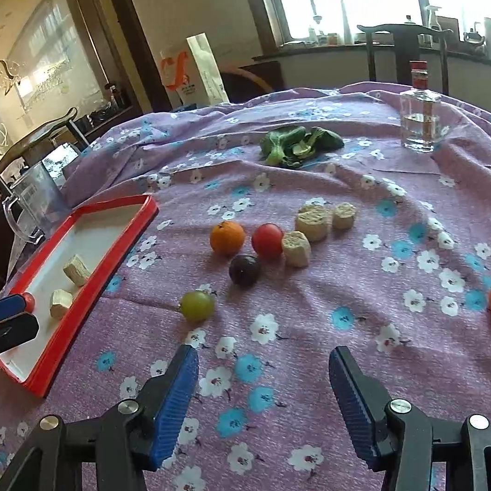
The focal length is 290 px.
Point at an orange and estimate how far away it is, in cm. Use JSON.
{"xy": [227, 236], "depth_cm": 27.4}
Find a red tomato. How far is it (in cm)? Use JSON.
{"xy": [268, 236], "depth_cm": 25.8}
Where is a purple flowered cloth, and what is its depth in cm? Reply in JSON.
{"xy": [263, 476], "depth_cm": 14.7}
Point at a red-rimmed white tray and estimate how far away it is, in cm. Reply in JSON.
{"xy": [101, 231], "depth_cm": 39.9}
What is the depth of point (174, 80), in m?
0.670
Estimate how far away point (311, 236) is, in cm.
26.3
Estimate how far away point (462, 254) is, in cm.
21.1
